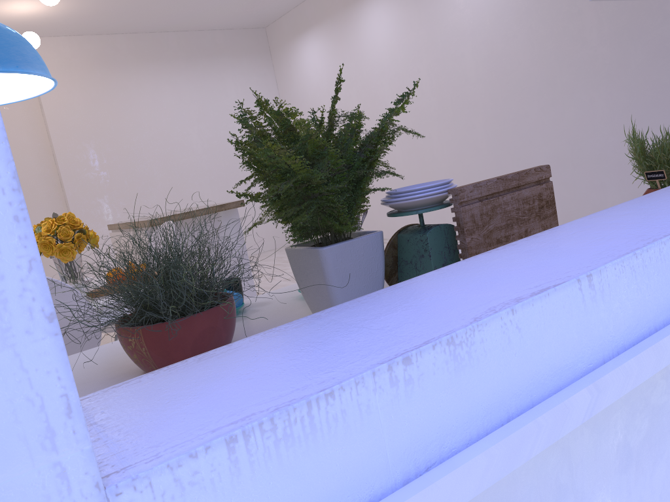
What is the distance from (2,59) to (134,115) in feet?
17.7

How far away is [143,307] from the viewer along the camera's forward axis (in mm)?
1135

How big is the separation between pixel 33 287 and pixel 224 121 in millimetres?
7524

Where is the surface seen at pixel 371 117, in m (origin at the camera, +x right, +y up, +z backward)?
(0.41, 1.48, -6.44)

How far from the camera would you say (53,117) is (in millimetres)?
6391

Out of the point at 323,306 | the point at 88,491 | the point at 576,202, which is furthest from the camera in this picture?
the point at 576,202

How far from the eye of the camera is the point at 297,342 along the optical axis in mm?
487

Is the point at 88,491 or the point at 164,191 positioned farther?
the point at 164,191

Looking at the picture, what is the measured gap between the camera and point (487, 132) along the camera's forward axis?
518cm

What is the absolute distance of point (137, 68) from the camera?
688cm

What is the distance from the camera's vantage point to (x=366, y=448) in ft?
1.28

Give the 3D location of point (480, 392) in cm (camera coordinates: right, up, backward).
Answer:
(11, -11, -45)

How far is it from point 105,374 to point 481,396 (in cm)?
96

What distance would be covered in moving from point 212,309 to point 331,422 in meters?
0.76

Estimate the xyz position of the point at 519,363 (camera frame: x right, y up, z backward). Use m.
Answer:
(0.15, -0.09, -0.47)

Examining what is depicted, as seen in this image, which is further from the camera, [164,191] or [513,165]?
[164,191]

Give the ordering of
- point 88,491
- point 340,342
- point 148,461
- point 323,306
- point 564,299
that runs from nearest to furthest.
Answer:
point 88,491, point 148,461, point 340,342, point 564,299, point 323,306

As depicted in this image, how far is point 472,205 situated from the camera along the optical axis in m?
1.16

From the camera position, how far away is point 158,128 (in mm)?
7030

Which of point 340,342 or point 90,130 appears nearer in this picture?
point 340,342

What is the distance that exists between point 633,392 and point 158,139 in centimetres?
681

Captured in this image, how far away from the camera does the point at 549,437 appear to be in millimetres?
471

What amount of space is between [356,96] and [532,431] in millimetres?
6403
